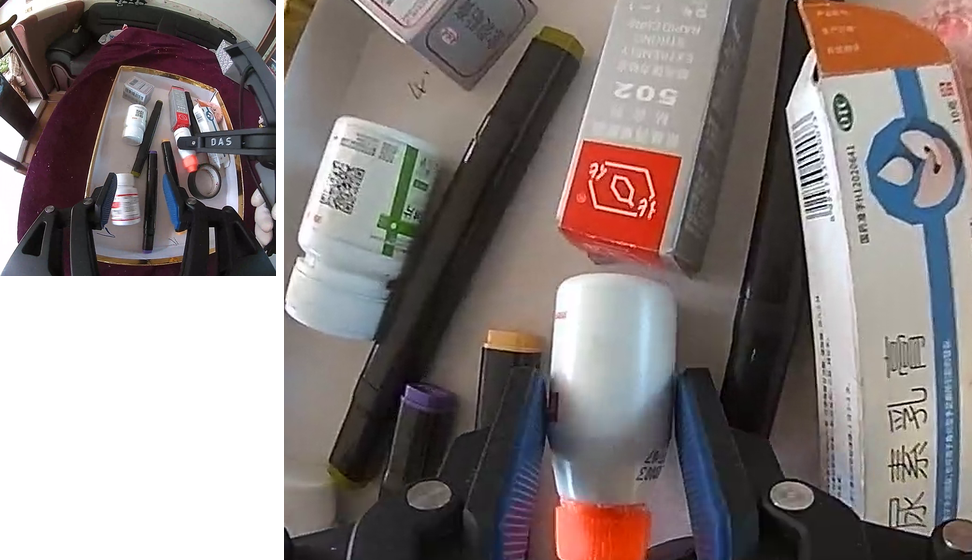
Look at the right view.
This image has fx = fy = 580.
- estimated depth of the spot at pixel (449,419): 14.0 centimetres
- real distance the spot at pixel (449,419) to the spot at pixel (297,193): 8.3 centimetres
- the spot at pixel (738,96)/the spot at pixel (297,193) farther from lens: the spot at pixel (297,193)
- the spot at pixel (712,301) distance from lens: 12.7 centimetres
